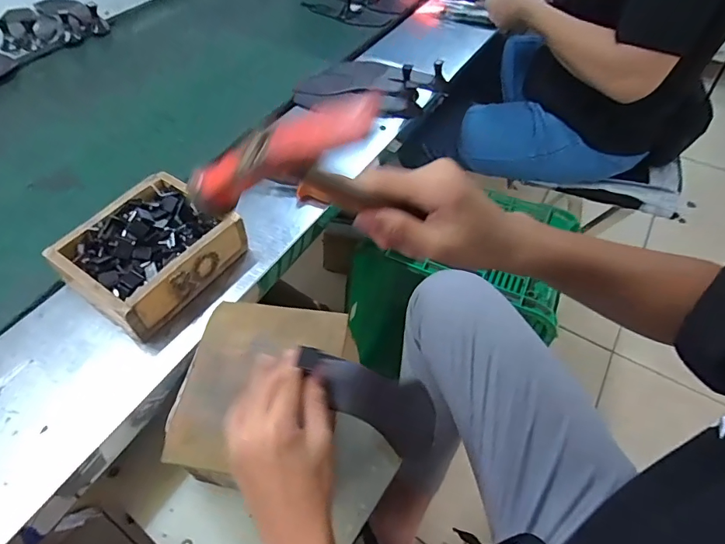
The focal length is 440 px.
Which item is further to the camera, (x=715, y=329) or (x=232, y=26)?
(x=232, y=26)

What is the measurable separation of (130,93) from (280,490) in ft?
2.66

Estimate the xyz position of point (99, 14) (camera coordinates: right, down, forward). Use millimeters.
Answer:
(-611, -596, 964)

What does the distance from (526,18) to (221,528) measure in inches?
37.32

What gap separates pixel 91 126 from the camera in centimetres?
75.3

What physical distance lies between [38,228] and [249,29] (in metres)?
0.61

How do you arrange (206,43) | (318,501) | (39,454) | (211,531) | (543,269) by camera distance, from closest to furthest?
(318,501) → (543,269) → (39,454) → (211,531) → (206,43)

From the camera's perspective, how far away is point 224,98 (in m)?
0.80

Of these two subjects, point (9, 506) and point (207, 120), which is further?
point (207, 120)

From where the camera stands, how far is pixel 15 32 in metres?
0.86

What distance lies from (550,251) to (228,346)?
0.31m

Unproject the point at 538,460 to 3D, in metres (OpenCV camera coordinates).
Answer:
(0.207, 0.223, 0.535)

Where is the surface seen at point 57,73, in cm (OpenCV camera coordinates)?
(-64.5, -41.9, 87.1)

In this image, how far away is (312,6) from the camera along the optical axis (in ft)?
3.54

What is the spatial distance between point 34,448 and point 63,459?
3.3 cm

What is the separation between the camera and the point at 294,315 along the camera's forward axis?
484 mm

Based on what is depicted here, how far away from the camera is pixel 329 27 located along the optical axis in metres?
1.03

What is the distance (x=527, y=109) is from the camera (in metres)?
0.93

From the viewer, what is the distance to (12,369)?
444 mm

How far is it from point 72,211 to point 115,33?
1.960 ft

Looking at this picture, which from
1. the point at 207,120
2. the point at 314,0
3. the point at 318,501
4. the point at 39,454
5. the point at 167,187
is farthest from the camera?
the point at 314,0

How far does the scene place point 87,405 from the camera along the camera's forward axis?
43.5 centimetres
